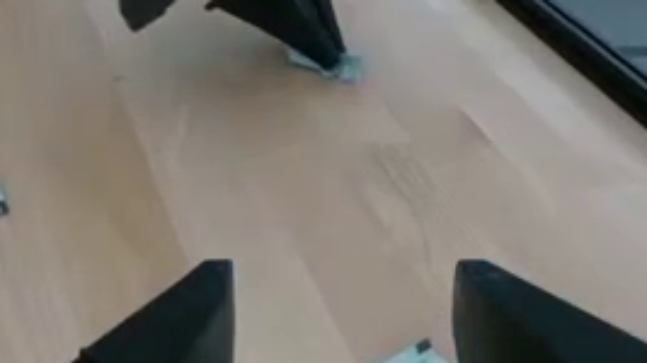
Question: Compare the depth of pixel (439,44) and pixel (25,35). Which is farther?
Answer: pixel (439,44)

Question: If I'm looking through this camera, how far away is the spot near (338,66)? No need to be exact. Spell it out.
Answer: four hundred fifty-four millimetres

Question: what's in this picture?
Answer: a blurry view of a light wood surface with two dark gripper fingers at the bottom, a pale greenish item with a dark bit between them, and another black tool at the top touching a small crumpled teal-ish thing.

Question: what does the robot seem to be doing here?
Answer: picking up small items from a table

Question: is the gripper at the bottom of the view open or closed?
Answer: open, fingers spread apart

